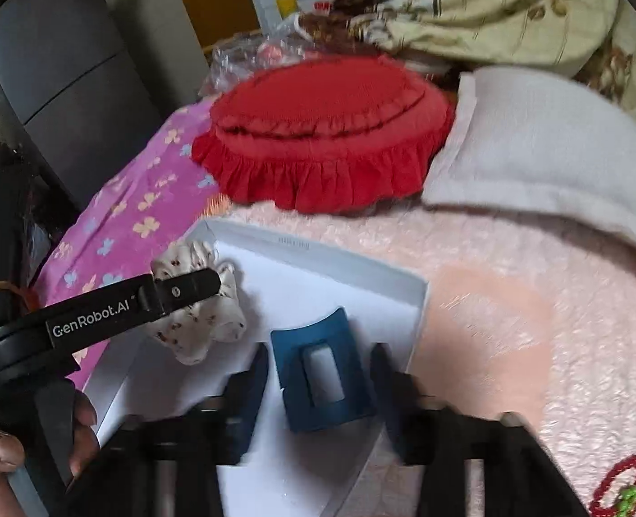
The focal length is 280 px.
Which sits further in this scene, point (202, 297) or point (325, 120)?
point (325, 120)

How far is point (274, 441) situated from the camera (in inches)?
5.65

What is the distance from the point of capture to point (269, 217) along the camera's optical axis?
10.64 inches

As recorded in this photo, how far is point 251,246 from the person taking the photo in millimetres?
239

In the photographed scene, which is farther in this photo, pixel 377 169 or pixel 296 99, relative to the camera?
pixel 296 99

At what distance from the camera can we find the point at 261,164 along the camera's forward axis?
10.00 inches

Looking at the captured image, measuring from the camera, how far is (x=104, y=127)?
2.636 ft

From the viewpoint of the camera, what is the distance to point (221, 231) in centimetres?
24.9

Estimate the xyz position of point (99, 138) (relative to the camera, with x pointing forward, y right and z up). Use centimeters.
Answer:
(79.9, -88.9, 51.8)

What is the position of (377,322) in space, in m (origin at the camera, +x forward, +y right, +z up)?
(0.182, 0.041, -0.043)

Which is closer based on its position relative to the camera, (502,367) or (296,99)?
(502,367)

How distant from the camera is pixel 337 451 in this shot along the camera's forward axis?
135mm

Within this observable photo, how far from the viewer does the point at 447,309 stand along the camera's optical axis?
0.178m

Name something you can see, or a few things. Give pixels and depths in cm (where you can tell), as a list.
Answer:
- pink fuzzy blanket (514, 320): 16.0 cm
- white box (418, 307)

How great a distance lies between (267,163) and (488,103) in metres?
0.240

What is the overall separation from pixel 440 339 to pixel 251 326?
13.5cm

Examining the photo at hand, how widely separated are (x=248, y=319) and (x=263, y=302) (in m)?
0.018

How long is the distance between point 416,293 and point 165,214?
321 mm
